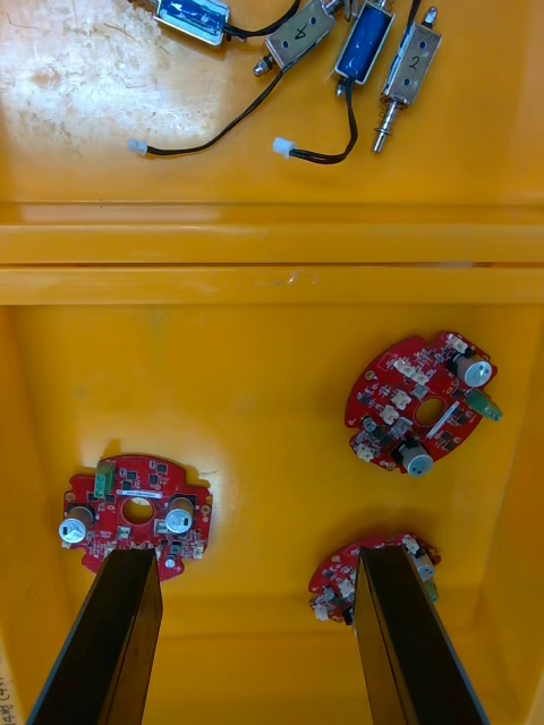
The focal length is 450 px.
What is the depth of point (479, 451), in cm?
28.4
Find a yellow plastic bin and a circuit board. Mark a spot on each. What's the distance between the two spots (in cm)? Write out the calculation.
Yellow plastic bin: at (238, 315), depth ≈ 24.5 cm
Circuit board: at (110, 525), depth ≈ 28.0 cm
Offset across the image ≈ 15.3 cm
Depth offset = 28.0 − 24.5 = 3.5 cm
Distance = √(offset across the image² + depth offset²) = √(15.3² + 3.5²) = 15.7 cm
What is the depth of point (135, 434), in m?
0.268
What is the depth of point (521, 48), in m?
0.207
